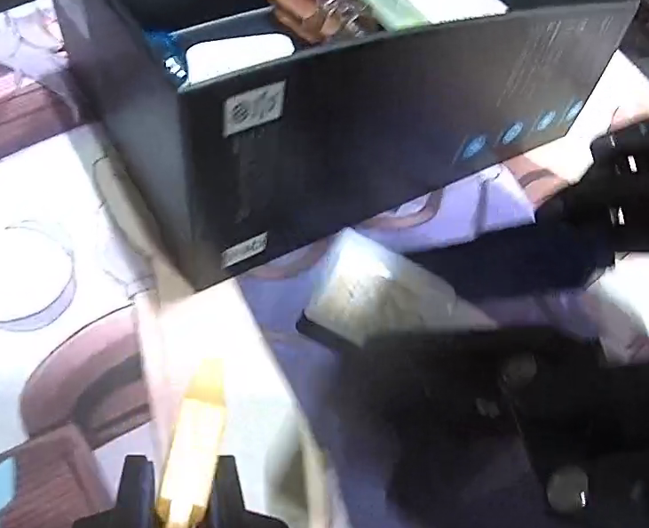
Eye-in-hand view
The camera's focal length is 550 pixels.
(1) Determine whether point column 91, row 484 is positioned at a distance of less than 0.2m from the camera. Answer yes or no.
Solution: yes
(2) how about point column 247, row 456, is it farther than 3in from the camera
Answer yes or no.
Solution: yes
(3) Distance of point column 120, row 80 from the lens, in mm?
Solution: approximately 123mm
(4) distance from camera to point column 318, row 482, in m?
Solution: approximately 0.129m
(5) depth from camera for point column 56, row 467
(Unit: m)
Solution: approximately 0.117m
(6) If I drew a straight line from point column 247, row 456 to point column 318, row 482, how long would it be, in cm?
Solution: approximately 1.9cm
